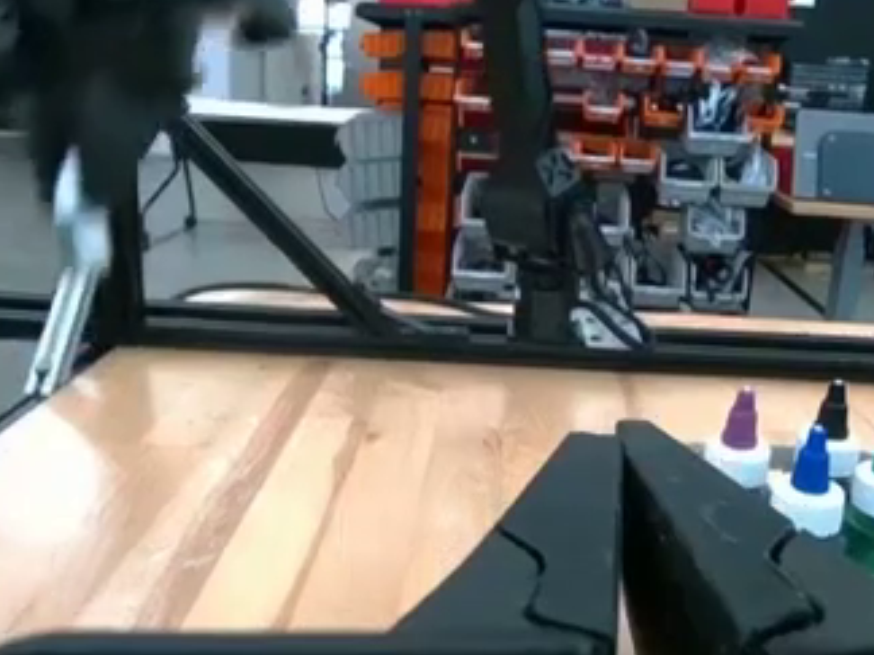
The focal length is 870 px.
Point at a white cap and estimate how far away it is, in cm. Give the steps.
Position in the image: (816, 505)
Edge pixels: (772, 499), (843, 514)
Size in pixels = sqrt((843 - 772)^2 + (514 - 499)^2) = 73 px
Actual size ≈ 2.7 cm
Distance from the camera = focal length * actual size / size in pixels = 870 * 2.7 / 73 = 32.2 cm
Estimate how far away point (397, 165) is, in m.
2.724
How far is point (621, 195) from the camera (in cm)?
228.5
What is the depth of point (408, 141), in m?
2.632
